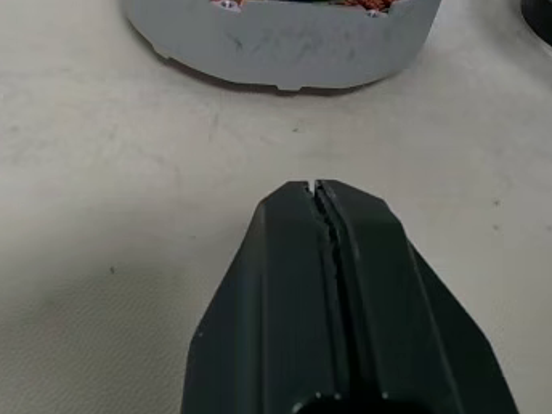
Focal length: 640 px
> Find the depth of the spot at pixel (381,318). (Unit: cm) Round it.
Depth: 6 cm.
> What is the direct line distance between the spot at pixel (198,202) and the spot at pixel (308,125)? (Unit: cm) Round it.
Roughly 4 cm in a straight line.
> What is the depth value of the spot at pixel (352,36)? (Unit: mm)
Looks like 149 mm.
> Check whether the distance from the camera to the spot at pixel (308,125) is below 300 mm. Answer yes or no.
Yes
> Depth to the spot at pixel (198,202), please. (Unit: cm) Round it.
Roughly 14 cm.
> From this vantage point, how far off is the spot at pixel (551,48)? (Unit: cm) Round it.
The spot at pixel (551,48) sits about 19 cm away.
